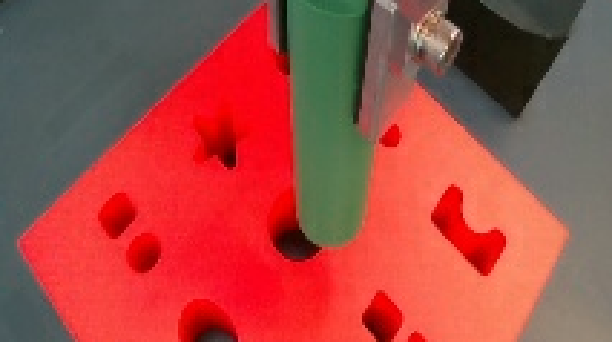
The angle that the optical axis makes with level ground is 62 degrees.
